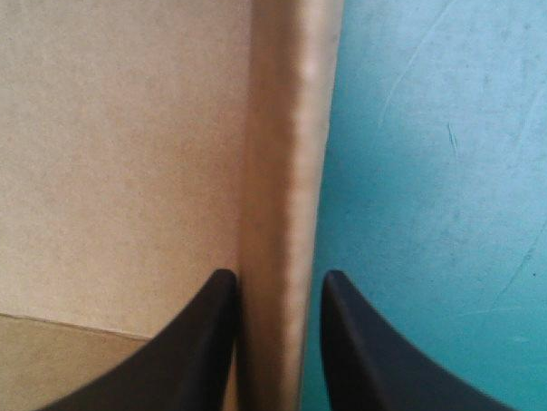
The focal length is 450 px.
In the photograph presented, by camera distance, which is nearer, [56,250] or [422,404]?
[422,404]

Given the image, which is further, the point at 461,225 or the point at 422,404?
the point at 461,225

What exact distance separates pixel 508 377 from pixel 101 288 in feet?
0.573

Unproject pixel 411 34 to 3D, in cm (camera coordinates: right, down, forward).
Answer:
(4.8, -5.9, 15.3)

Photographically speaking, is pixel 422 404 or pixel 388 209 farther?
pixel 388 209

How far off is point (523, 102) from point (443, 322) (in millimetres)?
90

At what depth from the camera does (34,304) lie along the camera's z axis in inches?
8.05

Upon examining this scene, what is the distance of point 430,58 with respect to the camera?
15.4 centimetres

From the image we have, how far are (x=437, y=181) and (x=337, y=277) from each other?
2.92 inches

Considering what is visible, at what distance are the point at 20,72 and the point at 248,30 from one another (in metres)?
0.090

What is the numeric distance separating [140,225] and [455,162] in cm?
12.6

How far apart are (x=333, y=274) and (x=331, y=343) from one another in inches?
0.69

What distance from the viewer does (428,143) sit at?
0.536ft

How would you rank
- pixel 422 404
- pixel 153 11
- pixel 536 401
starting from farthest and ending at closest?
pixel 536 401, pixel 153 11, pixel 422 404

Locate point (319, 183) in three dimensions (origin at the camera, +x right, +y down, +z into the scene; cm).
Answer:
(1.7, -0.8, 16.6)

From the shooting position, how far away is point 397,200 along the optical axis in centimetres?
17.2

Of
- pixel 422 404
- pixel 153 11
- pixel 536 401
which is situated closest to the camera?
pixel 422 404

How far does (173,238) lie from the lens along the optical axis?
186 millimetres

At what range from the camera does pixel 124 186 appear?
18.2cm

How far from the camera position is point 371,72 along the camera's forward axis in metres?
0.158

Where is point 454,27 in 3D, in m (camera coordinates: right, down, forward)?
(0.061, -0.060, 0.150)

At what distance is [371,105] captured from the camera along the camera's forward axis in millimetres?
162

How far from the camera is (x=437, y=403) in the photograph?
6.6 centimetres
